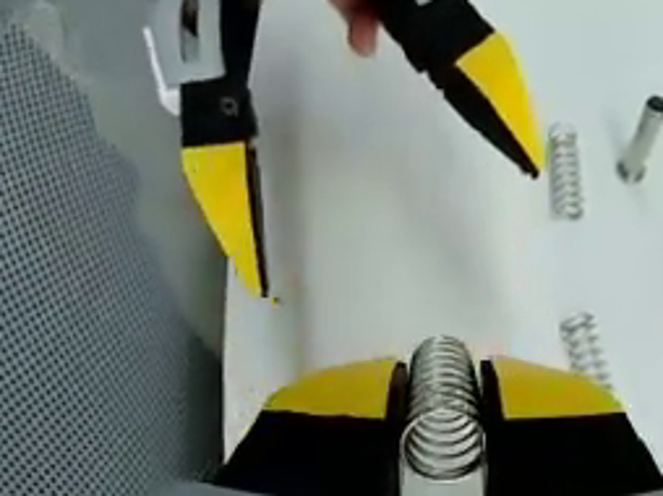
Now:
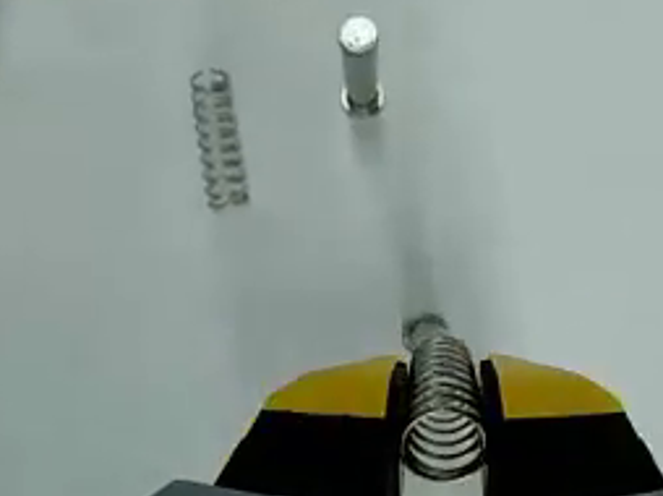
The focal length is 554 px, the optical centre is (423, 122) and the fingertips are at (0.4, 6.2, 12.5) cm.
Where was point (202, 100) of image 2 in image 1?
[576, 340]
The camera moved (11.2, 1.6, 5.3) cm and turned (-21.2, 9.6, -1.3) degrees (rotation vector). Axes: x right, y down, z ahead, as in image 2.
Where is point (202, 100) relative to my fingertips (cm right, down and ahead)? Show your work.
Match in image 1: (576, 340)
Lens distortion: too large to triangulate
Depth by eye ≈ 20.9 cm
Right of the camera ≈ -8.8 cm
Down from the camera ≈ -0.9 cm
Offset = (right, down, depth) − fingertips = (-8.8, -0.9, 20.9) − (0.4, 6.2, 12.5) = (-9.2, -7.1, 8.4) cm
Is that point where the fingertips would close? no
